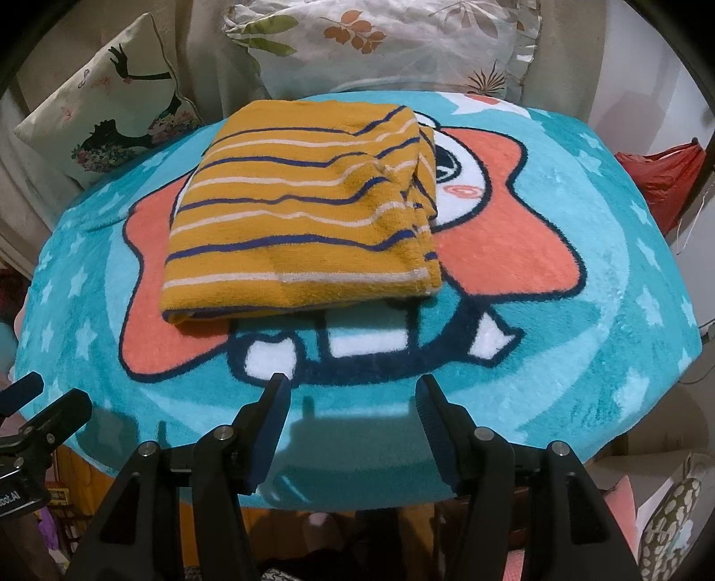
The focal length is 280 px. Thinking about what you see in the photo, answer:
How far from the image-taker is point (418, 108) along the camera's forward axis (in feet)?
1.004

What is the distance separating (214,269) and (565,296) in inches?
10.44

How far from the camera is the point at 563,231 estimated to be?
8.19 inches

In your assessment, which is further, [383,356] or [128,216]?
[128,216]

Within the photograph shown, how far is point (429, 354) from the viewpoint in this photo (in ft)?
0.567

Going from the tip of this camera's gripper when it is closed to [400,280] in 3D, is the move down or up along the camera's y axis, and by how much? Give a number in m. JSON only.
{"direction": "up", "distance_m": 0.050}

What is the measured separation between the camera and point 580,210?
0.219 meters

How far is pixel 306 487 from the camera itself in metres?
0.141

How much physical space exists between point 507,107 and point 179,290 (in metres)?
0.496

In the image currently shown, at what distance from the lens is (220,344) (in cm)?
18.4

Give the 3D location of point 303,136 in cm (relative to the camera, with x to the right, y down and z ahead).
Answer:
(-4.2, -13.9, 19.3)

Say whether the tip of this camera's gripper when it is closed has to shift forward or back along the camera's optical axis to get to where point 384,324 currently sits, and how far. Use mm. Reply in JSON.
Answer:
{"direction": "forward", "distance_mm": 54}

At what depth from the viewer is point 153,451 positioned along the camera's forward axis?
0.200 ft

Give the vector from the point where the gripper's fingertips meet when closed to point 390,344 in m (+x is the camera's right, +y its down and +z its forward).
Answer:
(0.022, -0.012, 0.048)

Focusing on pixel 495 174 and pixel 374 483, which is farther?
pixel 495 174

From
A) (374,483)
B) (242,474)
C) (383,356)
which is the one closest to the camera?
(242,474)

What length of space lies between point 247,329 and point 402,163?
0.537 feet

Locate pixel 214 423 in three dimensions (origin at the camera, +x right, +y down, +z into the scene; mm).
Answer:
(-96, 80, 160)

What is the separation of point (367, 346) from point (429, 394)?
0.081 metres

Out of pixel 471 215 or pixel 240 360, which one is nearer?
pixel 240 360

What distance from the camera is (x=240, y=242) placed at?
15.6 cm

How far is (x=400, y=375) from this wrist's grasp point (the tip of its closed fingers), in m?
0.048

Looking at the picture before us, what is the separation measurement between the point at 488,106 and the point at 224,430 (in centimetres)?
48.8

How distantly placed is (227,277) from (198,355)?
73 mm

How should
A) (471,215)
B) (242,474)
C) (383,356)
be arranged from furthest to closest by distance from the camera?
(471,215), (383,356), (242,474)

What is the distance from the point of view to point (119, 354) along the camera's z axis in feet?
0.603

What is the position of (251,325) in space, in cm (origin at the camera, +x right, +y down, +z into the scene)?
(-7.4, 1.3, 18.9)
